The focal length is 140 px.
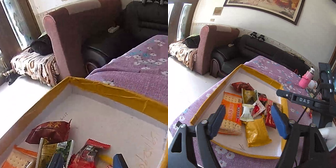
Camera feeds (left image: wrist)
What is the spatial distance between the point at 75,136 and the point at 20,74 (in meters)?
2.703

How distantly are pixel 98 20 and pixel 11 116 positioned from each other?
1539 mm

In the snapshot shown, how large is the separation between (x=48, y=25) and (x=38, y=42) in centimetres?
65.8

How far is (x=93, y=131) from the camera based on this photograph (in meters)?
0.229

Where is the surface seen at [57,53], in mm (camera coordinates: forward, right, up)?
(1368, -249, 305)

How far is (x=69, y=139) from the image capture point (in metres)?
0.225

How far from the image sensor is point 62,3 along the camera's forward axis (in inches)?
90.39

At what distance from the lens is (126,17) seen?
1434mm

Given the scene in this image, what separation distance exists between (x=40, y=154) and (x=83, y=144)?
0.232ft

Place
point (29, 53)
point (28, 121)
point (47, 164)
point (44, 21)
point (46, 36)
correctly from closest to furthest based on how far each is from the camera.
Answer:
1. point (47, 164)
2. point (28, 121)
3. point (44, 21)
4. point (46, 36)
5. point (29, 53)

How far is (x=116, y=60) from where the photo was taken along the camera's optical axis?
1.325 feet

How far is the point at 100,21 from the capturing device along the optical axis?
142.8 cm

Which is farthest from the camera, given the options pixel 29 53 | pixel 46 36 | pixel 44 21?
pixel 29 53

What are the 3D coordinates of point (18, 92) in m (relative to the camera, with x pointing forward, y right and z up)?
(2.123, -1.037, -0.090)

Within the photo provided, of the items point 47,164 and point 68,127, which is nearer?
point 47,164

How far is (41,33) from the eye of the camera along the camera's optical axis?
3159mm

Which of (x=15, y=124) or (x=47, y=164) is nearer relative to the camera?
(x=47, y=164)

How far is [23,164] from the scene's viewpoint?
0.180 m

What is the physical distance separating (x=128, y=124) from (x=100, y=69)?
0.190 meters

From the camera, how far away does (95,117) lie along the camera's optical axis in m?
0.252

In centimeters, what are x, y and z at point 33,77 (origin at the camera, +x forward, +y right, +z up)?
(207.5, -74.9, 11.6)

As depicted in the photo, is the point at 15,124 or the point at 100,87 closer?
the point at 15,124

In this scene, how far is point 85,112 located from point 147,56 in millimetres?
284
